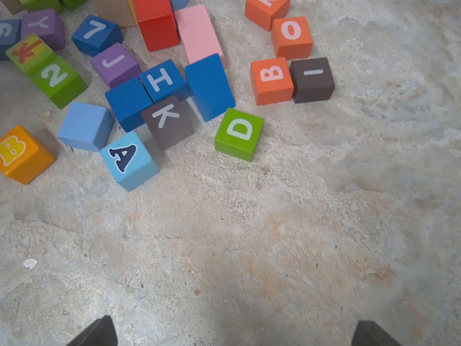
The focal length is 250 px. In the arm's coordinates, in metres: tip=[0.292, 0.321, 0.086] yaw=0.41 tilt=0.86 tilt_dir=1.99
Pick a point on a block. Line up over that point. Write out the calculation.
Block: pixel (128, 160)
Where the gripper would land: (234, 319)
Error right in the image ≈ -0.077 m
Error up in the image ≈ 0.096 m
Image right, in the arm's axes = (cos(yaw), sin(yaw)) = (cos(0.41), sin(0.41)) = (0.917, 0.399)
Image up, in the arm's axes = (-sin(yaw), cos(yaw)) = (-0.399, 0.917)
Move = error right × image right + error up × image up = -0.077 × (0.917, 0.399) + 0.096 × (-0.399, 0.917) = (-0.109, 0.057) m
New position = tip + move = (0.292, 0.321) + (-0.109, 0.057) = (0.183, 0.378) m
Length of the move = √((-0.109)² + 0.057²) = 0.123 m
Lined up already (within 0.02 m)? 0.123 ≥ 0.02, so no
